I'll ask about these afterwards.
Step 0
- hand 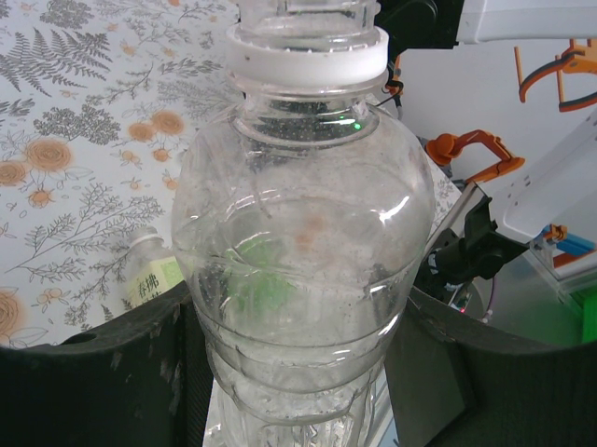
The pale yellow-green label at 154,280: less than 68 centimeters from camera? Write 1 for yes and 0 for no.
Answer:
1
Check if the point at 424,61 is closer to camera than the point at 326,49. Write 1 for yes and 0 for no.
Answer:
0
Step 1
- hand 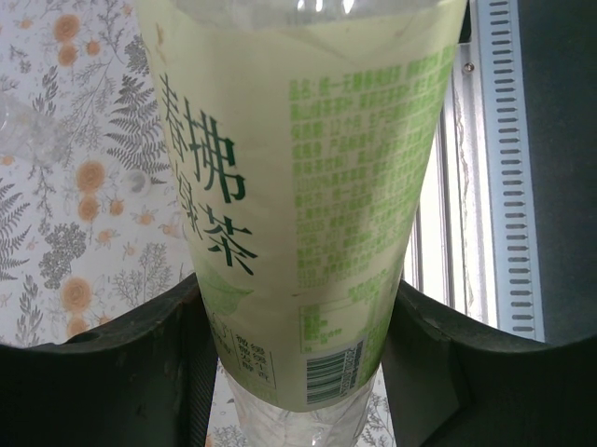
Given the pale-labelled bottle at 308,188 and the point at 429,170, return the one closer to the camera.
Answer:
the pale-labelled bottle at 308,188
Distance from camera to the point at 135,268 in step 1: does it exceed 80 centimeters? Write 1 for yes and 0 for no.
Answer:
0
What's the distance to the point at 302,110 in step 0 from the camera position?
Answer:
around 7.0 centimeters
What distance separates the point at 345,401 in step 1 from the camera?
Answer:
around 10.7 centimeters
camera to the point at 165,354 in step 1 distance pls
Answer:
around 8.6 centimeters
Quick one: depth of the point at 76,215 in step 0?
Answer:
around 36.8 centimeters
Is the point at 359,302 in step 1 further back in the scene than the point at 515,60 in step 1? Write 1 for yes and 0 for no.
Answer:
0
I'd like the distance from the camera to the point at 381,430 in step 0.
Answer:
around 41.6 centimeters
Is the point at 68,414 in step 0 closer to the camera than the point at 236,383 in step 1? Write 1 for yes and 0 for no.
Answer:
1
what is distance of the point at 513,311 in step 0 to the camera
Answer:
around 65.2 centimeters
